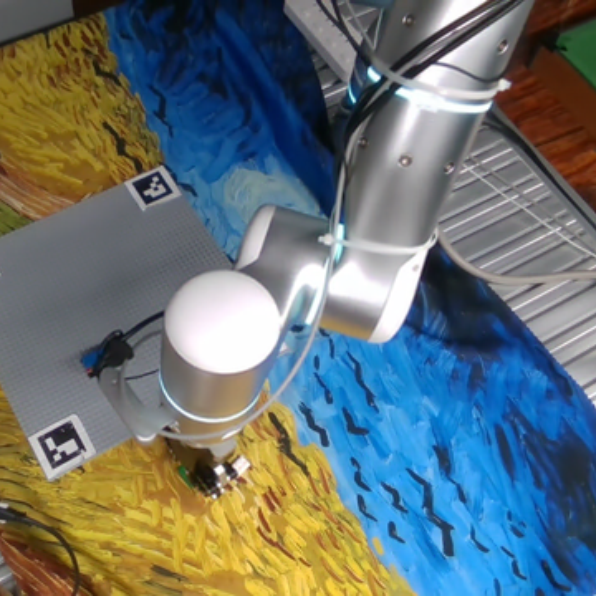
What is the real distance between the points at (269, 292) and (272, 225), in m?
0.111
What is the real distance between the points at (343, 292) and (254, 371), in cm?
12.2
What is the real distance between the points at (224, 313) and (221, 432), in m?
0.191
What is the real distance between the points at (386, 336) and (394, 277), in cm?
6.2
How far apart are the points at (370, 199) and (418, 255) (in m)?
0.069
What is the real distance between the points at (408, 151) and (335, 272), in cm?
12.8
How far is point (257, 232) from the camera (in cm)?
68.0
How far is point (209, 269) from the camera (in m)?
0.601
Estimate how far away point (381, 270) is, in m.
0.663
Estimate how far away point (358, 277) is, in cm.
67.1
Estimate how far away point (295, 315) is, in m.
0.651
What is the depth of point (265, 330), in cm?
58.2
